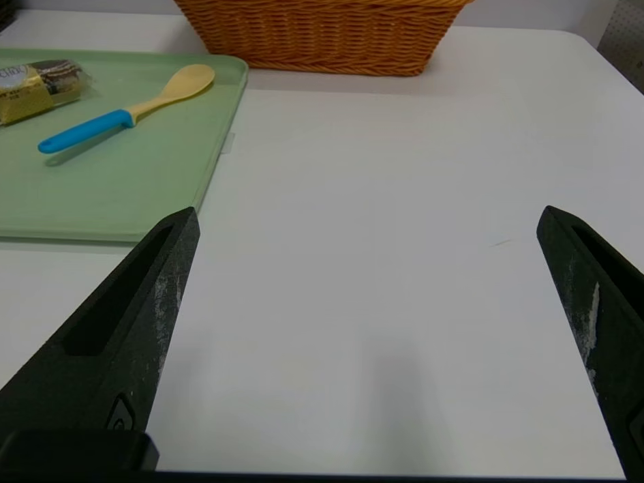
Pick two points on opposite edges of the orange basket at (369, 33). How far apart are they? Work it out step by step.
True size: about 24.0 cm
Edge pixels: (197, 33), (444, 33)
Apparent size = 444 - 197 = 247 px
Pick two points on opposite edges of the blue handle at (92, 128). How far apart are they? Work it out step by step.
True size: about 7.3 cm
Edge pixels: (37, 147), (131, 116)
Apparent size = sqrt((131 - 37)^2 + (147 - 116)^2) = 99 px
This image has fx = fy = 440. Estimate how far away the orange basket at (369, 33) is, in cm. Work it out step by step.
Depth = focal length * true size / apparent size = 440 * 24.0 / 247 = 42.8 cm
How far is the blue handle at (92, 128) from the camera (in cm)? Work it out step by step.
Depth = focal length * true size / apparent size = 440 * 7.3 / 99 = 32.4 cm
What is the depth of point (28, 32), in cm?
51.6
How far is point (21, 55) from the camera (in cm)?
45.0
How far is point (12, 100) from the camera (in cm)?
35.6
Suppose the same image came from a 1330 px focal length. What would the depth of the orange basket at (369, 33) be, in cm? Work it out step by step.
Depth = focal length * true size / apparent size = 1330 * 24.0 / 247 = 129.2 cm
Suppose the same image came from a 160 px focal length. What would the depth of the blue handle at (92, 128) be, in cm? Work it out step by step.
Depth = focal length * true size / apparent size = 160 * 7.3 / 99 = 11.8 cm
